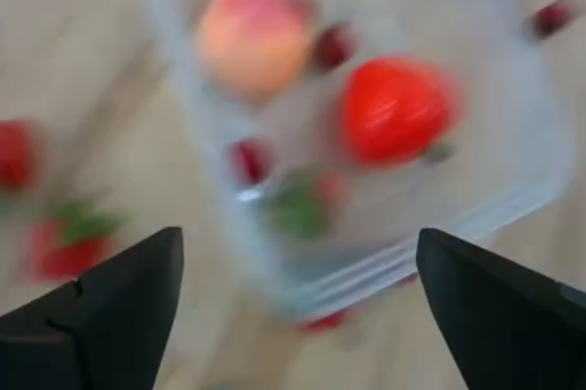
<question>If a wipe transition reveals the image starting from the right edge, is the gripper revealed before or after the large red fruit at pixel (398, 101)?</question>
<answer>after</answer>
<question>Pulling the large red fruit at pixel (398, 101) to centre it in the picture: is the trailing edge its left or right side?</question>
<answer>right</answer>
